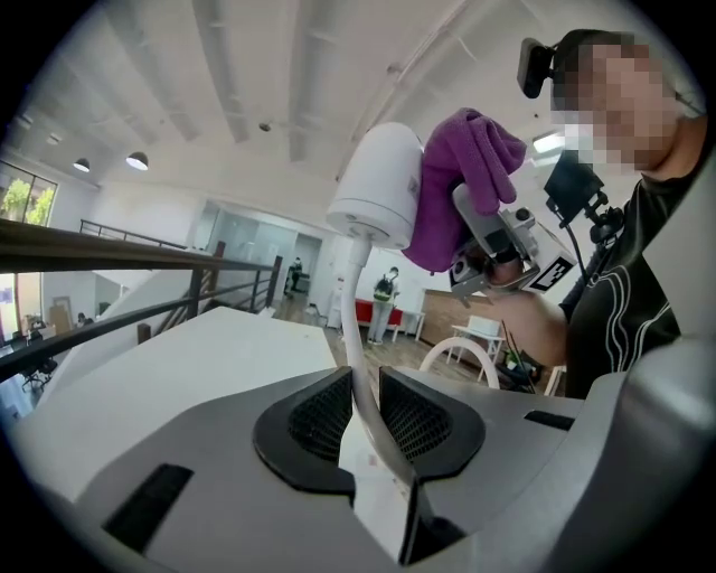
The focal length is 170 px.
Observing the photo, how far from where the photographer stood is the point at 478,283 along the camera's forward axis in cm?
19.8

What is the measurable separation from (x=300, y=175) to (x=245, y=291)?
3266 millimetres

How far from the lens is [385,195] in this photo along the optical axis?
4.40 inches

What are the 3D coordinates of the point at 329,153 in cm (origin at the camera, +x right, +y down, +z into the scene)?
(-78.2, -298.6, 328.7)

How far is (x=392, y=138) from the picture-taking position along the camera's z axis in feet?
0.387

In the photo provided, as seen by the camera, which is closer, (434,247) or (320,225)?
(434,247)

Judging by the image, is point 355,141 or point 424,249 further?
point 355,141

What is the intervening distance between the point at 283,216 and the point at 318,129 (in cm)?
213.9

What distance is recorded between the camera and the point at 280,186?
12.034 feet

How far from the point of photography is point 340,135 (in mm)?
2691

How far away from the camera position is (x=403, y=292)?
187.33 inches

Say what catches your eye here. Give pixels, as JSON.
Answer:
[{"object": "thin white cord", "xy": [356, 335]}]

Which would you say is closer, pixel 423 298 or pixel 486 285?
pixel 486 285

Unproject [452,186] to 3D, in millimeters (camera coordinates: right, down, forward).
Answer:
(77, -84, 124)

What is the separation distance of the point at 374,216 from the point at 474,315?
3.872 metres

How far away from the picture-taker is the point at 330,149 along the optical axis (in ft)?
10.277

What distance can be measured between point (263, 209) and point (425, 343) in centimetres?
538.0

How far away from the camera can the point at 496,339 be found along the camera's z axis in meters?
2.453
